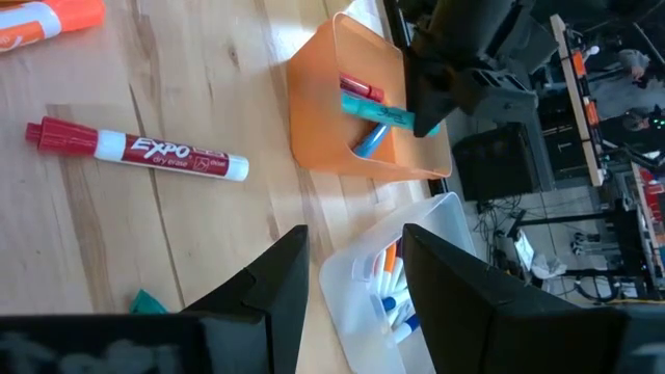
I need the width of the red marker at [60, 136]. In m, please. Leave out the unit. 0.016
Which is the more distant of the red marker at [60, 136] and the orange bin? orange bin
Please give distance of the orange bin at [345, 48] from the red marker at [60, 136]. In m, please. Leave out the unit. 0.237
